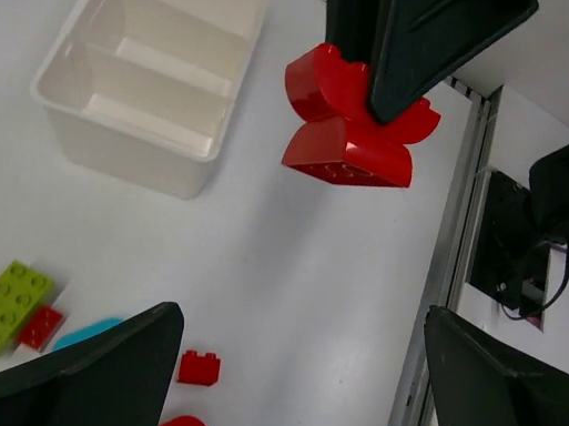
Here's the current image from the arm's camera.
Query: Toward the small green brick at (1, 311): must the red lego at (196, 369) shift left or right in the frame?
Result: left
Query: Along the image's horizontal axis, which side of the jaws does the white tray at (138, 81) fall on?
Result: left
